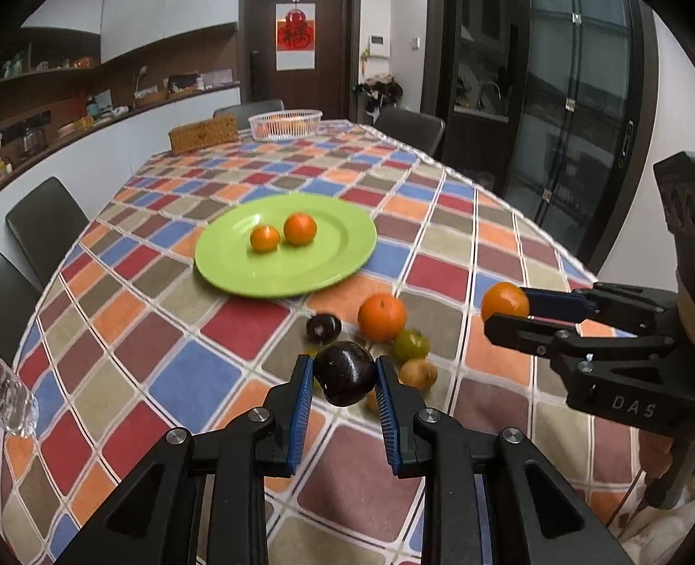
Work out how far the spot at pixel (242,126) is from the camera's viewpoint.
107.5cm.

What's the range from the camera to the spot at pixel (178,436)?
6.1cm.

Which one is more in the foreground, the spot at pixel (548,208) or the spot at pixel (381,487)?
The spot at pixel (381,487).

nearer the camera? the spot at pixel (146,100) or the spot at pixel (342,468)
The spot at pixel (342,468).

